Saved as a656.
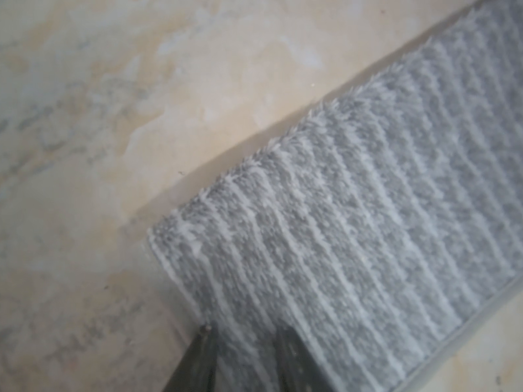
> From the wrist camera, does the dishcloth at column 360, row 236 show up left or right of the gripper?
Right.
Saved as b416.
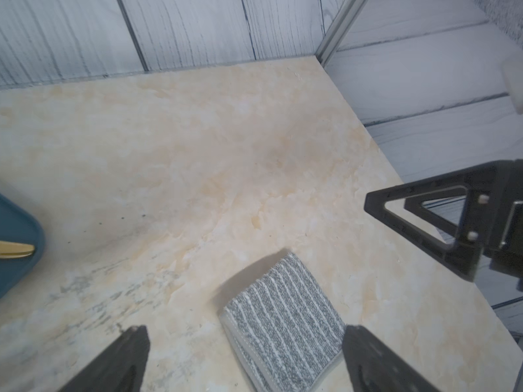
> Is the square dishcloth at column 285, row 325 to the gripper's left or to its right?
Right.
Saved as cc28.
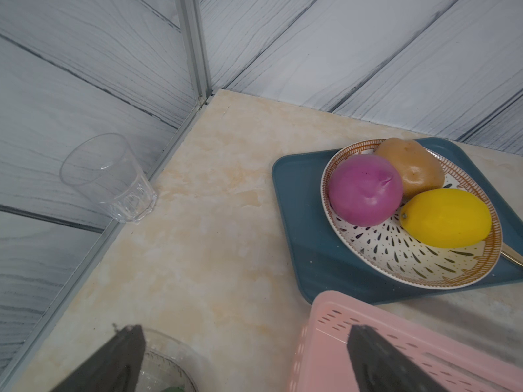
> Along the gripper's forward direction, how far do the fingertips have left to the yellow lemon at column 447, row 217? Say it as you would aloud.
One hundred forty millimetres.
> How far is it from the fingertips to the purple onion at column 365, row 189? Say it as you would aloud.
Two hundred seventeen millimetres.
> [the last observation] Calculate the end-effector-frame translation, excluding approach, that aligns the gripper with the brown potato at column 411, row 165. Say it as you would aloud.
Two hundred fourteen millimetres to the right / three millimetres up.
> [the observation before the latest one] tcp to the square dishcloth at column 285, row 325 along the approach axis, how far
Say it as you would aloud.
One hundred eleven millimetres.
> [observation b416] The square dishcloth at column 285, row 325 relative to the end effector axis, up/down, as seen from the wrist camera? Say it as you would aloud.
One hundred fifty-seven millimetres down.
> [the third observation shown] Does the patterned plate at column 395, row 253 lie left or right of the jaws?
Right.
